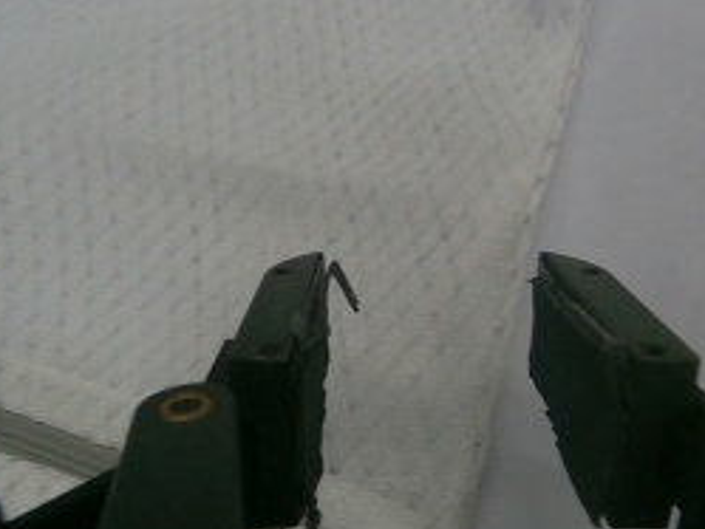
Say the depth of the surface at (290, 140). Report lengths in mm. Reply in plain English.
Along the camera's viewing axis, the surface at (290, 140) is 178 mm out.
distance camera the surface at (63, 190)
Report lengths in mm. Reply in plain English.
Looking through the camera, the surface at (63, 190) is about 174 mm away.
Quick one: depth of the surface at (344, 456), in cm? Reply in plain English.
Along the camera's viewing axis, the surface at (344, 456) is 14 cm out.
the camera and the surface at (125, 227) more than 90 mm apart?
Yes
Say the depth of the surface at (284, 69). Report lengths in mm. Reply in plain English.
The depth of the surface at (284, 69) is 189 mm.
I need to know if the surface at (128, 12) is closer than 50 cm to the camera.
Yes
